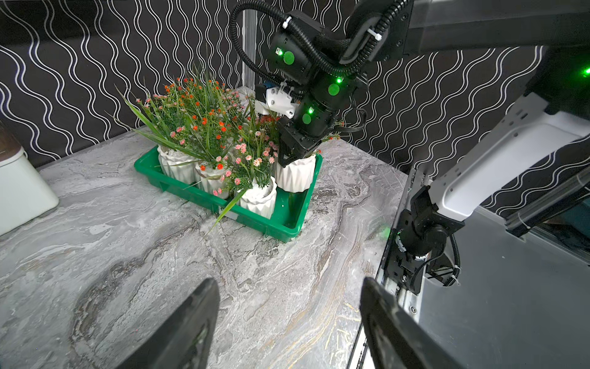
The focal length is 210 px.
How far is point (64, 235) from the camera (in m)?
0.374
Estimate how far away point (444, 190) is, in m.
0.362
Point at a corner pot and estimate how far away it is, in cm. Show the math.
Location: (295, 175)
Opposite edges: (276, 180), (313, 171)
Apparent size = √((313 - 276)² + (180 - 171)²) = 38 px
Actual size ≈ 8.1 cm
Distance from the camera = focal length × actual size / apparent size = 210 × 8.1 / 38 = 44.8 cm
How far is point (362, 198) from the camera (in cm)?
56.7
